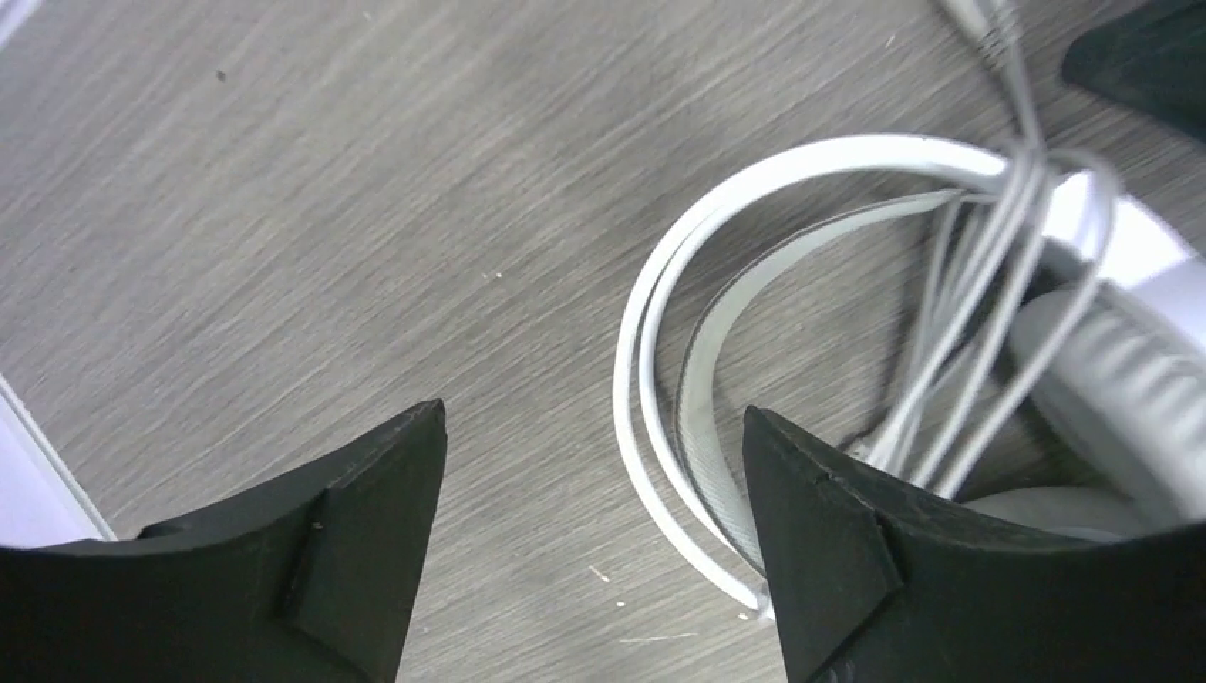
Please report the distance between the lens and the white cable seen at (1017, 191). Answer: About 172 mm.
